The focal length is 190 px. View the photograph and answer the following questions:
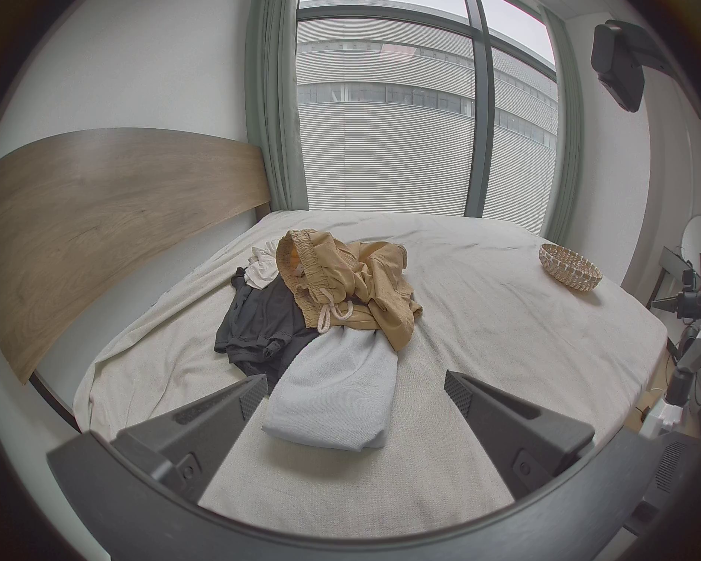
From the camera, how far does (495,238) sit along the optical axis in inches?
33.13

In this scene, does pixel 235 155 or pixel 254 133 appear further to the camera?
pixel 254 133

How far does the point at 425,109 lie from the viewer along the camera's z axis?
107.7 cm

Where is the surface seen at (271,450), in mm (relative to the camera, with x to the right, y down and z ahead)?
(-89, 191, 163)

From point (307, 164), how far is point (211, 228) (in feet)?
3.05

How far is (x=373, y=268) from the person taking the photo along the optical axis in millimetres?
377

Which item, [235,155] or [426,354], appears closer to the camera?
[426,354]

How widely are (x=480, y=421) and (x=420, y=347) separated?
263mm

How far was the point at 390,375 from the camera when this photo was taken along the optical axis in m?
0.24

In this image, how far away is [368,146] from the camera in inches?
48.53

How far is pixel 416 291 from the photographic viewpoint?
0.45m

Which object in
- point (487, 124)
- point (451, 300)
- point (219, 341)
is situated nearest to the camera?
point (219, 341)

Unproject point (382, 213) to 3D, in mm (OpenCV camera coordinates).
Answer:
(215, -446, 1244)

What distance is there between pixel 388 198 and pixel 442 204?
0.47 m

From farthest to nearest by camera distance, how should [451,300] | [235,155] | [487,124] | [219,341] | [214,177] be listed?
[487,124]
[235,155]
[214,177]
[451,300]
[219,341]

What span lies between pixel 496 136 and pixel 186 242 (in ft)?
6.71

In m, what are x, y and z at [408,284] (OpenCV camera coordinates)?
(0.136, 0.009, 0.439)

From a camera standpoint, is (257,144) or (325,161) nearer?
(257,144)

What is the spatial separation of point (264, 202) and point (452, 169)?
1.44 m

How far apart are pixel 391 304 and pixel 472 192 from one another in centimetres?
159.4

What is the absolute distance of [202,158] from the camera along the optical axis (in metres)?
0.57

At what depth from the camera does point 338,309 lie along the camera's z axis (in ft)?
1.00

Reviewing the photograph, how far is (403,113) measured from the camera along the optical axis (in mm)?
1102
